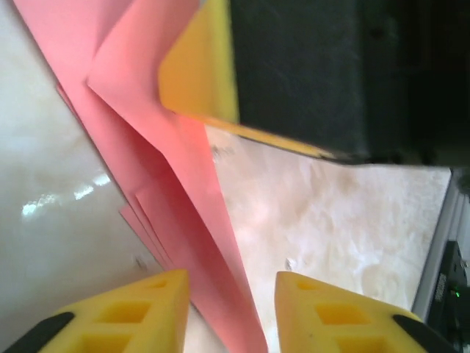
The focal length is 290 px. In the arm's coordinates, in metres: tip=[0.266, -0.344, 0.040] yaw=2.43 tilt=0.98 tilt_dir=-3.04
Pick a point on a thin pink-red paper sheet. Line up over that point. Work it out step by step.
Thin pink-red paper sheet: pixel (108, 45)
Going straight down, the gripper lands at: (190, 277)
Offset right in the image: about -0.038 m
Offset up in the image: about 0.077 m
Image right, in the arm's axes = (cos(yaw), sin(yaw)) = (cos(2.43), sin(2.43)) = (-0.757, 0.653)
Image up, in the arm's axes = (-sin(yaw), cos(yaw)) = (-0.653, -0.757)
Move = offset right * image right + offset up * image up = -0.038 * (-0.757, 0.653) + 0.077 * (-0.653, -0.757) = (-0.022, -0.083) m
New position = tip + move = (0.266, -0.344) + (-0.022, -0.083) = (0.244, -0.427) m
Distance to move = sqrt((-0.022)^2 + (-0.083)^2) = 0.086 m
Lined up to begin with (within 0.02 m)? 0.086 >= 0.02, so no
